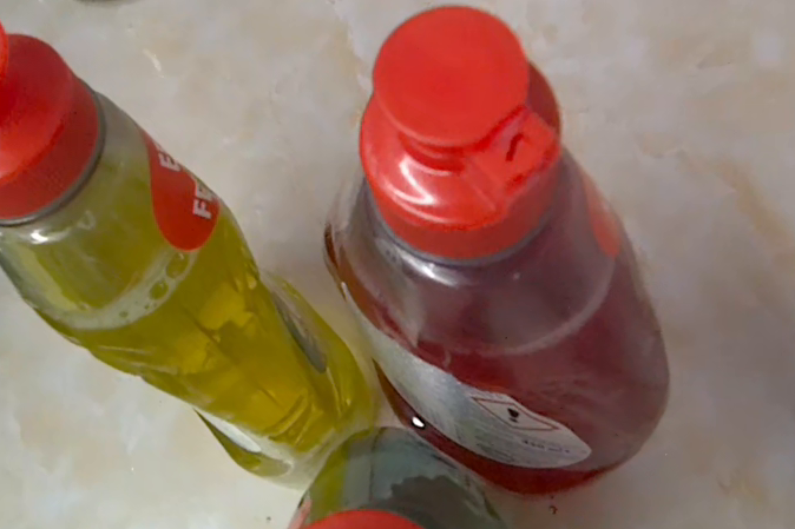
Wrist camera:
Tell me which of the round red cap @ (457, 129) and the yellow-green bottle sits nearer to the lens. The round red cap.
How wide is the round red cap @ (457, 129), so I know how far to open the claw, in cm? 2.8 cm.
